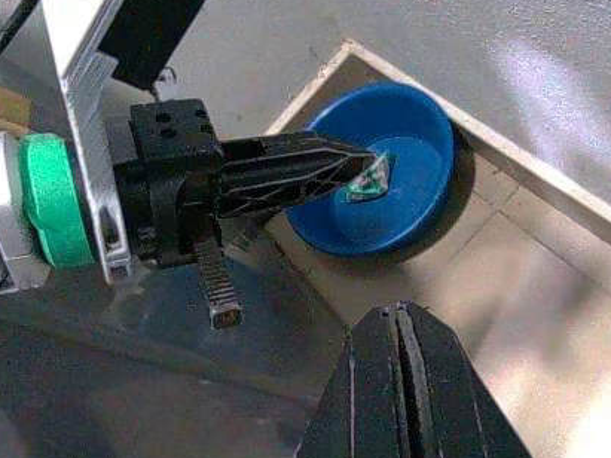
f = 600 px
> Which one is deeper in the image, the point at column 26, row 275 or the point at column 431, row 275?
The point at column 431, row 275.
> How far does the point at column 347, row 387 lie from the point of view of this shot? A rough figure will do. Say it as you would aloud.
Eighty-one millimetres.
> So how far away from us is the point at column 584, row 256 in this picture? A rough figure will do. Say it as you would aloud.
Eight hundred five millimetres.
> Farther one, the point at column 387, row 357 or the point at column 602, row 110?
The point at column 602, row 110.
